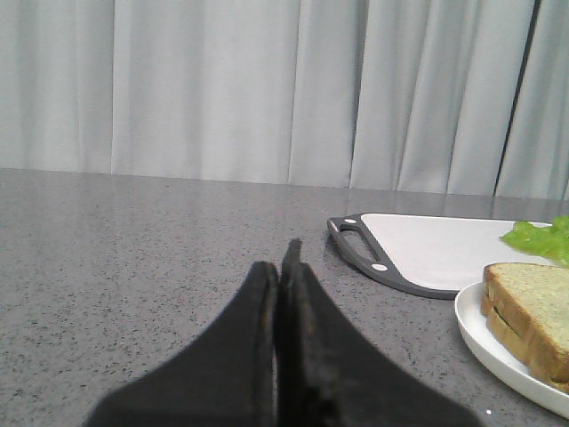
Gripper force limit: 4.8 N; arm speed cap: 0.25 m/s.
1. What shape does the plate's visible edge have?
The plate's visible edge is curved, as on a round plate.
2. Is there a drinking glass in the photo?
No, there isn't one.
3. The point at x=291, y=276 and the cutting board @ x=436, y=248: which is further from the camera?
The cutting board @ x=436, y=248.
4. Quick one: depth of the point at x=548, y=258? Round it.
50 cm.
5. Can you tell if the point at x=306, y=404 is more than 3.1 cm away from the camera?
Yes.
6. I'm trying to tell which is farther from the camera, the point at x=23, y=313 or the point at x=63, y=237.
The point at x=63, y=237.
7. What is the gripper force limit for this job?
The gripper force limit is 4.8 N.
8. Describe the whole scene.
A speckled grey surface stretches toward a pale, curtain-like backdrop with vertical folds. On the right are a browned slice of bread on a white plate and a white board with a dark handle, with something leafy and green on it. A dark, blurry pointed shape, probably part of the gripper, rises from the bottom edge.
